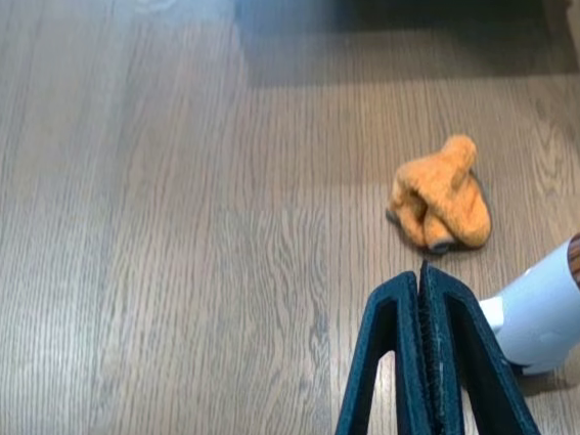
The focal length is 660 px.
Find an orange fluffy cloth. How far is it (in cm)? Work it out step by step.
Position in the image: (434, 206)
Endpoints: (426, 157), (445, 250)
Size in pixels = √((445 - 426)² + (250 - 157)²) = 95 px
Actual size ≈ 10.5 cm
Distance = focal length · actual size / size in pixels = 660 · 10.5 / 95 = 72.9 cm
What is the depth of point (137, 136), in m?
0.832
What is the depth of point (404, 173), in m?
0.739
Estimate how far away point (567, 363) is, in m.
0.719
